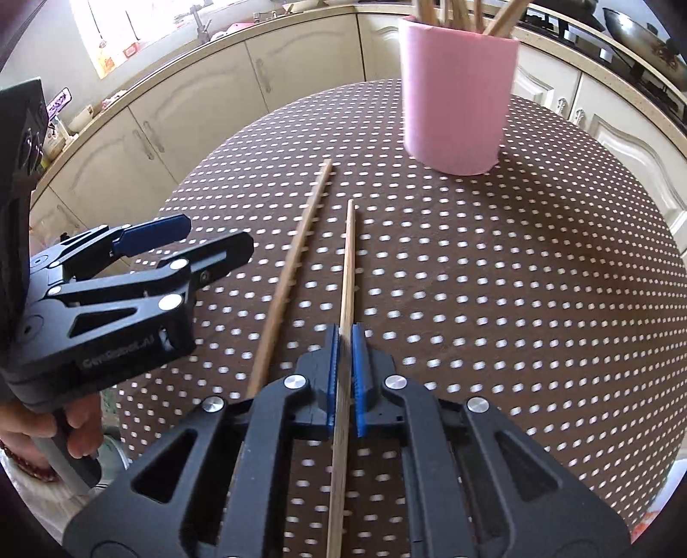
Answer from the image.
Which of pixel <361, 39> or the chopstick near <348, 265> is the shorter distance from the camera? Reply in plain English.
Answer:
The nearer one is the chopstick near <348, 265>.
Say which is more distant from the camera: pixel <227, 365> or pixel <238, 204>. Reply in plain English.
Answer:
Pixel <238, 204> is deeper.
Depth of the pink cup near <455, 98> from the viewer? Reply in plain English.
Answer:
129 millimeters from the camera.
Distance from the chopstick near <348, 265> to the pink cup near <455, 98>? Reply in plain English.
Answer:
Straight line: 123 millimeters.
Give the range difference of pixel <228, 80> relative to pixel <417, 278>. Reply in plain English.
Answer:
Pixel <228, 80> is farther by 505 millimeters.
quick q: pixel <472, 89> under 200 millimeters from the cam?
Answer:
Yes.
